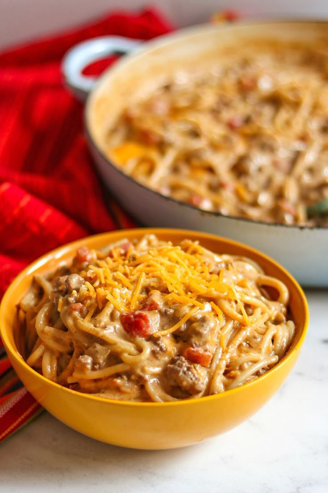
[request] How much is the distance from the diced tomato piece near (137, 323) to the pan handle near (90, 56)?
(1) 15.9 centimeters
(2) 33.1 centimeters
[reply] 2
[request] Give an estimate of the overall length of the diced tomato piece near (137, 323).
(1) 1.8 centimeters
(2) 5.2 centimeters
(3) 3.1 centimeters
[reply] 1
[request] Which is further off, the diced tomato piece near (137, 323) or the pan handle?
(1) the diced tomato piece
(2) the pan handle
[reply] 2
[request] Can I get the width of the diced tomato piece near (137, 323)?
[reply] 1.3 centimeters
